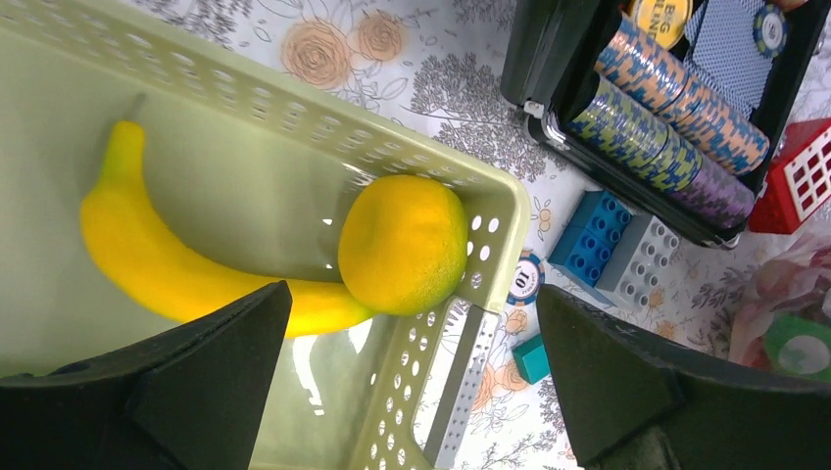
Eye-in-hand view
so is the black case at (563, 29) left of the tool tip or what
no
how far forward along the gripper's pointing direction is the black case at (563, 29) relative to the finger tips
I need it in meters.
around 0.087 m
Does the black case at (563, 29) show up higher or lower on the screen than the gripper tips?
higher
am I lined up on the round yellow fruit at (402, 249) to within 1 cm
no
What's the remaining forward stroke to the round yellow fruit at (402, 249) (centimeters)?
around 3.9 cm
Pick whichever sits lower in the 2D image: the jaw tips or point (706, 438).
point (706, 438)
